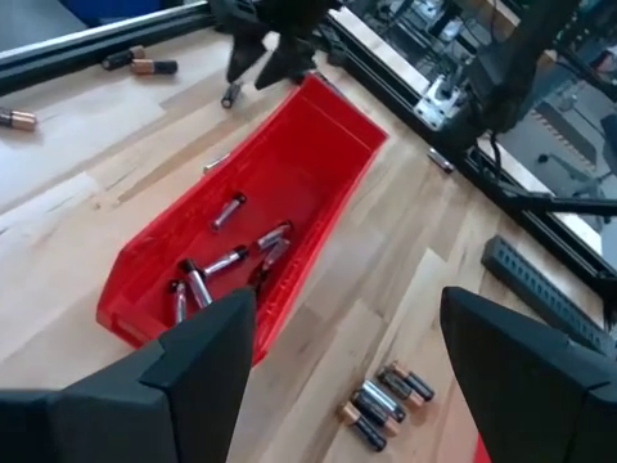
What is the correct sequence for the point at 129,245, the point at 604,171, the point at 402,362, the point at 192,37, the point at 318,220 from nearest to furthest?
1. the point at 129,245
2. the point at 318,220
3. the point at 402,362
4. the point at 192,37
5. the point at 604,171

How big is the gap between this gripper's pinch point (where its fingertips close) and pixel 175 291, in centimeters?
25.3

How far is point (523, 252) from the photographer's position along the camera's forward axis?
632mm

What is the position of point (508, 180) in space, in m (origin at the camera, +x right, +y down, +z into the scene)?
(0.332, -0.084, 0.684)

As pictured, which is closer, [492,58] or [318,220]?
[318,220]

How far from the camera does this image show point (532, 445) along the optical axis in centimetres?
6.9

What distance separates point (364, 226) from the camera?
1.622 feet

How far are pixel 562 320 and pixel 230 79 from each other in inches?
20.81

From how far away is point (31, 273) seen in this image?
0.988ft

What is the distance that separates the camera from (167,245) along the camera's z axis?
0.998ft

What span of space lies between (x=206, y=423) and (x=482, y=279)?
0.540 m

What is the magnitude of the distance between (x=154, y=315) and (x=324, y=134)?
252mm

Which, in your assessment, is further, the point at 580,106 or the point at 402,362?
the point at 580,106

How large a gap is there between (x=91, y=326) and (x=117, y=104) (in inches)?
9.00

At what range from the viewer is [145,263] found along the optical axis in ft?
0.932

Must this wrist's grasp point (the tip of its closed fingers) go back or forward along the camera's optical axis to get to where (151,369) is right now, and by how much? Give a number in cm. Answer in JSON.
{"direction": "back", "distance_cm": 4.6}

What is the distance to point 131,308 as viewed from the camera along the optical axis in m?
0.271

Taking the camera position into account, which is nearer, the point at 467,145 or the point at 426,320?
the point at 426,320

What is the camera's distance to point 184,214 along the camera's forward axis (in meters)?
0.292

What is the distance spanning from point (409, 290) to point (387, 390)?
12.7 cm

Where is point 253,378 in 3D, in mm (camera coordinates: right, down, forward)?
(-44, 119, 337)

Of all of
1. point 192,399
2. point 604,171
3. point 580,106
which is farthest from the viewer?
point 580,106

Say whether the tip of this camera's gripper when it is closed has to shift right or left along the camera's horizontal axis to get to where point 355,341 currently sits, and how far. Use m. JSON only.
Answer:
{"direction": "right", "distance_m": 0.033}

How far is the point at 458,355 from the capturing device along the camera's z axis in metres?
0.095

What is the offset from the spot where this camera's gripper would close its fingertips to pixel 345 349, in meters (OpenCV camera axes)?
(0.023, 0.091, 0.283)

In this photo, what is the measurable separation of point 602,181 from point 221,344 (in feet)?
11.622

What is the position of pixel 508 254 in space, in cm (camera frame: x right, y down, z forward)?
(27.7, 3.1, 56.9)
